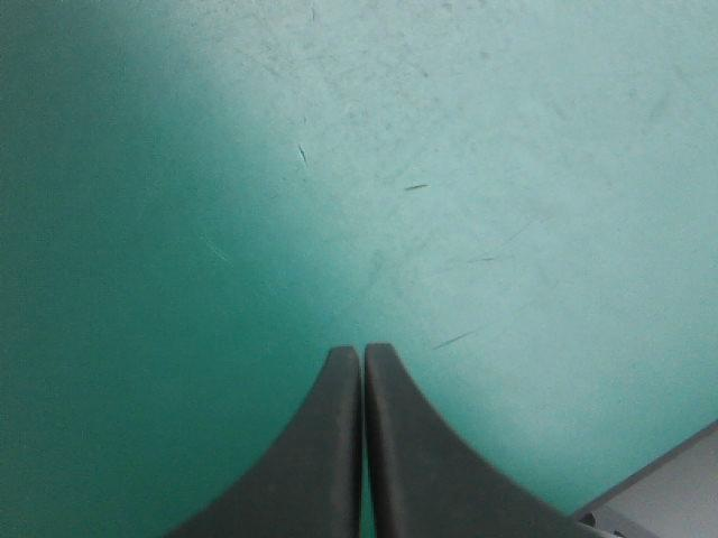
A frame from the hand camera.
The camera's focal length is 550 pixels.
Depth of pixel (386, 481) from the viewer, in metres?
That's 0.071 m.

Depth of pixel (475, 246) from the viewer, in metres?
That's 0.210 m.

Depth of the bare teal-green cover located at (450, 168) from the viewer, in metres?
That's 0.219 m.

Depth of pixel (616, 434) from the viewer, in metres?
That's 0.186 m.

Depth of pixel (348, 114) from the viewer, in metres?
That's 0.232 m.

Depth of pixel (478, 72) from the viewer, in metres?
That's 0.228 m.

